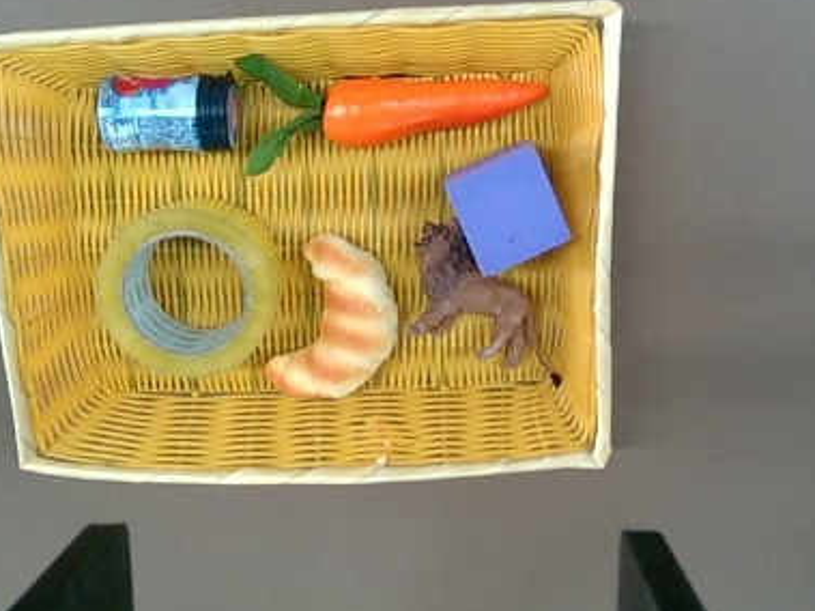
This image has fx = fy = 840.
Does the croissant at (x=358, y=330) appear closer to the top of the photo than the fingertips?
Yes.

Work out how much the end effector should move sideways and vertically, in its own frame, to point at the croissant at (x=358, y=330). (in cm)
The alignment correction needed for the croissant at (x=358, y=330) in the gripper frame is 3.7 centimetres left and 3.9 centimetres down.

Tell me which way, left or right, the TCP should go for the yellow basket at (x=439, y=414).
For the yellow basket at (x=439, y=414), it's right.

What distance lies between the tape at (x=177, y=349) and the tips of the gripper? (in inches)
My estimate: 16.2 inches.

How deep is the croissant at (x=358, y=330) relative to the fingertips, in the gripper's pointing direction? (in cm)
The croissant at (x=358, y=330) is 37.8 centimetres ahead.

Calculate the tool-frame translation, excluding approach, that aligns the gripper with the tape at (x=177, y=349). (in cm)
In the gripper's frame, pointing the fingers straight at the tape at (x=177, y=349) calls for a shift of 15.5 centimetres left and 5.1 centimetres down.

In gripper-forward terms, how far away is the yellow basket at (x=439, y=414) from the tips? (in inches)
Looks like 15.7 inches.

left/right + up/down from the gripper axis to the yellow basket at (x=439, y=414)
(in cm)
It's 1.6 centimetres right and 10.2 centimetres down in the gripper's frame.

